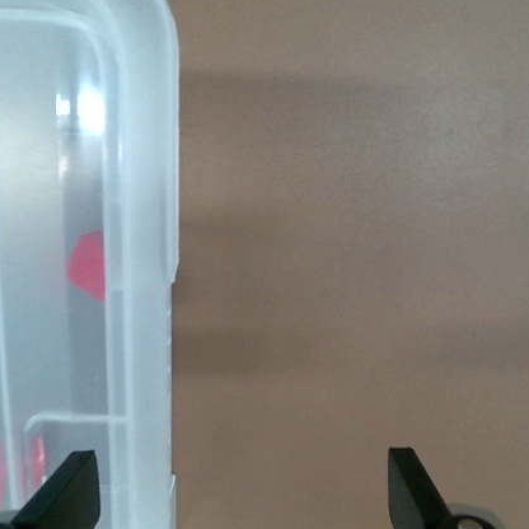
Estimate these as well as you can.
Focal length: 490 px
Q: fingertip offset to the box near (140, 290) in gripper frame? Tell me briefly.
Roughly 1.4 inches left, 2.1 inches up and 0.6 inches forward.
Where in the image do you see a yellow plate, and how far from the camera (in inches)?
I don't see any yellow plate in this image.
